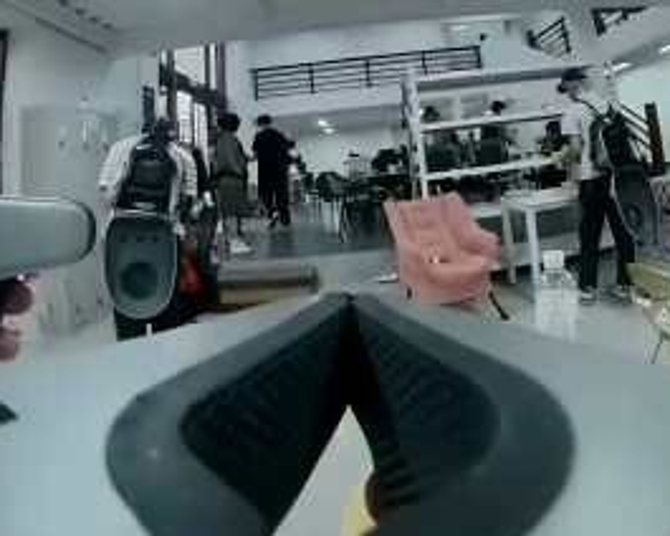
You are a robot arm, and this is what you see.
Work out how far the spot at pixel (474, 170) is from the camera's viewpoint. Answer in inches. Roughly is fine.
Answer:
118 inches
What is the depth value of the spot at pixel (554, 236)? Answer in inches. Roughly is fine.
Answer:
141 inches
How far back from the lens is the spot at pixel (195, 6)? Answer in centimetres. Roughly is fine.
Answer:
309 centimetres
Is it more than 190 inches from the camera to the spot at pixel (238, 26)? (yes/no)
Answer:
no
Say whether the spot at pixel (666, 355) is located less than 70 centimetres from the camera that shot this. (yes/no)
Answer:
no
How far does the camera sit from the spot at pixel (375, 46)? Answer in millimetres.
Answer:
5025 millimetres
